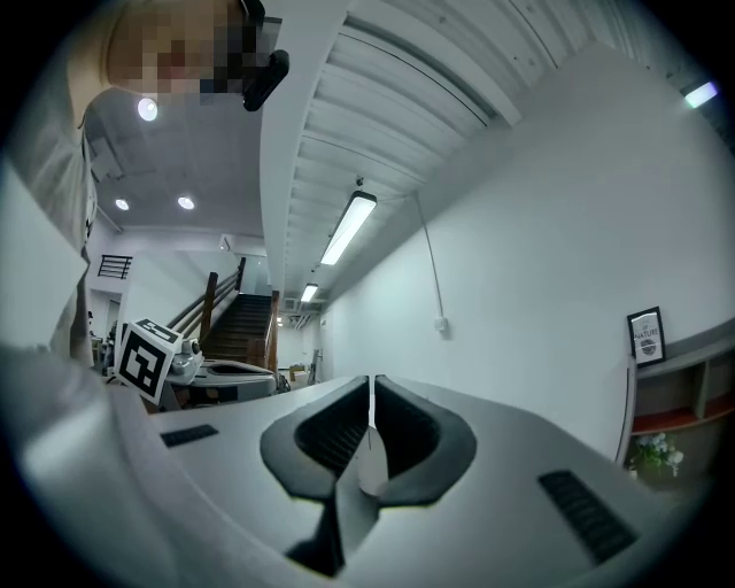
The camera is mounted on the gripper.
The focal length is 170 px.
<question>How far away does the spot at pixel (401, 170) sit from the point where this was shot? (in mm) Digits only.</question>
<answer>1279</answer>
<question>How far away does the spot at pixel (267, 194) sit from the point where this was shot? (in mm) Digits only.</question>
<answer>1144</answer>
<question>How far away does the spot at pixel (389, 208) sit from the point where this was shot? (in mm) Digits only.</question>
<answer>1727</answer>
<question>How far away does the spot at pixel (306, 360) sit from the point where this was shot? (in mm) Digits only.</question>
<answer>5559</answer>
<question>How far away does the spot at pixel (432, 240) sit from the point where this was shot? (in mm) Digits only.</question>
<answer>1293</answer>
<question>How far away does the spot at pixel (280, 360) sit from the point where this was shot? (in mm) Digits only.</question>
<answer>5376</answer>
